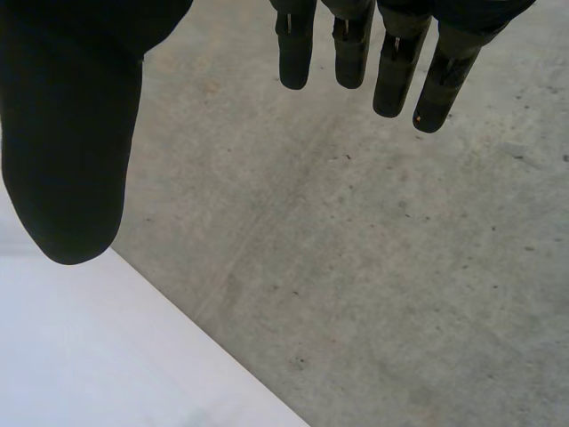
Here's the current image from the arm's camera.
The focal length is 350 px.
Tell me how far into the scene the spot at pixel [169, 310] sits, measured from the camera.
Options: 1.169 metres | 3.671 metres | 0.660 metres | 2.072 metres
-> 0.660 metres
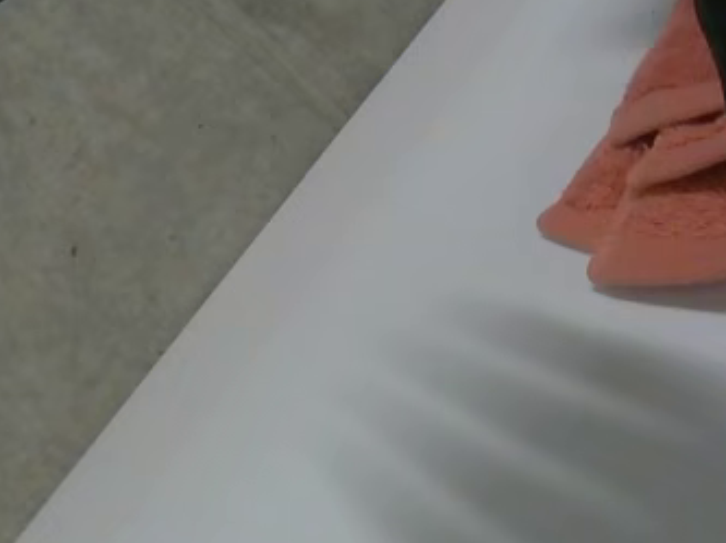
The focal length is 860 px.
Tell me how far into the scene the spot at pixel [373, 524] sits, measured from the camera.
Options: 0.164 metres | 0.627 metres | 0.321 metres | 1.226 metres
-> 0.321 metres
